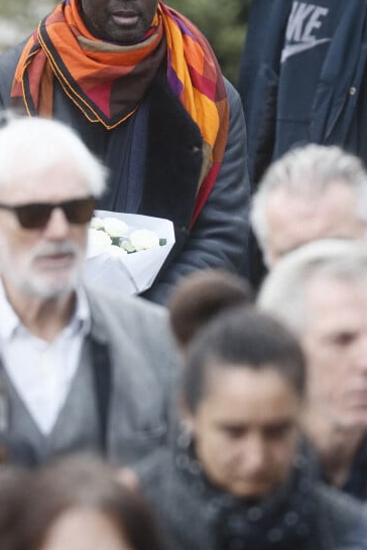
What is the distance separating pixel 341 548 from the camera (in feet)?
20.9

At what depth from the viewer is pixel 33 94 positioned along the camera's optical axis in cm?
1074

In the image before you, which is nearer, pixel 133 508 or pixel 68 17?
pixel 133 508

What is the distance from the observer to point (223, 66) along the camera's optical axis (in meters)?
20.7

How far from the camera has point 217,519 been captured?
20.5 feet

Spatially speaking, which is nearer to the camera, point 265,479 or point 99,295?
point 265,479

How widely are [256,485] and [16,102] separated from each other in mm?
4645

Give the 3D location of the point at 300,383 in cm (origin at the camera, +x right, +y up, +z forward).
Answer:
(21, -19, 641)

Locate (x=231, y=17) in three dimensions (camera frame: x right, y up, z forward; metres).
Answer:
(0.27, 1.46, 20.27)

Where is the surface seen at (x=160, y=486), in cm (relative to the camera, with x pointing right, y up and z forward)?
(-4, -39, 659)

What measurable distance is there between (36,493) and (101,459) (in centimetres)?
44

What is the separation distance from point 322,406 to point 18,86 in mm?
3839

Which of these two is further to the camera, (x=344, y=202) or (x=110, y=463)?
(x=344, y=202)

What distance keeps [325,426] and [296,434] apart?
2.39ft

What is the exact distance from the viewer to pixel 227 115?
11.2m

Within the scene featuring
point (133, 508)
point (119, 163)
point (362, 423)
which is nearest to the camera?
point (133, 508)

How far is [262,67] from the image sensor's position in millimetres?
13541

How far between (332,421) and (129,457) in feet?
2.13

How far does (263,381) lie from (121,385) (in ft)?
4.92

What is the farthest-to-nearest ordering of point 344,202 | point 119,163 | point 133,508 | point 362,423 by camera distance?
point 119,163 → point 344,202 → point 362,423 → point 133,508

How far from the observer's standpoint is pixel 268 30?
44.3 feet

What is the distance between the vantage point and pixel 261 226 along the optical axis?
340 inches

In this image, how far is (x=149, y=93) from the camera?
11.0 meters
